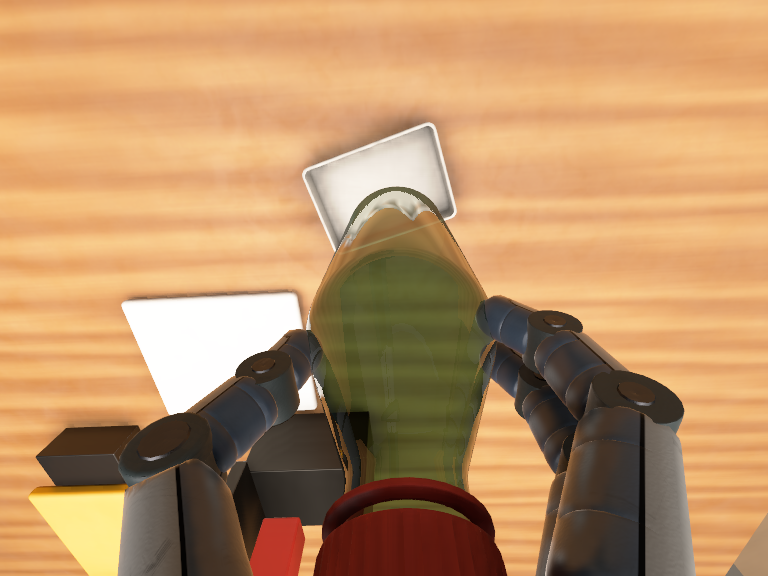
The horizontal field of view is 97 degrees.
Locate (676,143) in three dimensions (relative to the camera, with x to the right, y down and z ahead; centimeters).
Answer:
(28.5, -14.1, 32.9)

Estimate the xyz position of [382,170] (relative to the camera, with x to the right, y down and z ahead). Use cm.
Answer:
(-0.2, -11.8, 33.9)

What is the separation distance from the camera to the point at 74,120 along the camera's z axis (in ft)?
1.07

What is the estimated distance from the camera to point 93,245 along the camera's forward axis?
14.91 inches

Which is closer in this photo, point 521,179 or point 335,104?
point 335,104

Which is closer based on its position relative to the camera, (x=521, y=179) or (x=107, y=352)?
(x=521, y=179)

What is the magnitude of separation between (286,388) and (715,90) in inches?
17.63

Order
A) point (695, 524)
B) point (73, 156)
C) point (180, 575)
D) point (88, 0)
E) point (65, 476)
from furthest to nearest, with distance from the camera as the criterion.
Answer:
point (695, 524) > point (65, 476) > point (73, 156) > point (88, 0) > point (180, 575)

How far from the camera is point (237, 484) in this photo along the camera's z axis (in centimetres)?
36.8

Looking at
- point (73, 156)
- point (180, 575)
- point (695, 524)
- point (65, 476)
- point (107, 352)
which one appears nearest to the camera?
point (180, 575)

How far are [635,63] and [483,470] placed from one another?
54.3 cm

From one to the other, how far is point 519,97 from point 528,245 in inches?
5.80

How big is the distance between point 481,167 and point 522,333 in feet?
0.94

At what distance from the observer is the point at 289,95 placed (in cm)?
31.5

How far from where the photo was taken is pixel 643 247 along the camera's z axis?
1.228 feet

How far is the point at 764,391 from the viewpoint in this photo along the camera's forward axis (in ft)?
1.51

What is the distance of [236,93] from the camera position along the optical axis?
31.4cm

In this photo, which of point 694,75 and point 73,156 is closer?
point 694,75

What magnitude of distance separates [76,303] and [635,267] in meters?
0.66

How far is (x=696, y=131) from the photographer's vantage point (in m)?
0.33

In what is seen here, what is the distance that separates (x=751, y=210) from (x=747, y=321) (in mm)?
147

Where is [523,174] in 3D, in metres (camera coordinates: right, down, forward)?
(0.142, -0.115, 0.343)

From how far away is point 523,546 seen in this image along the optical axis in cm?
61.7
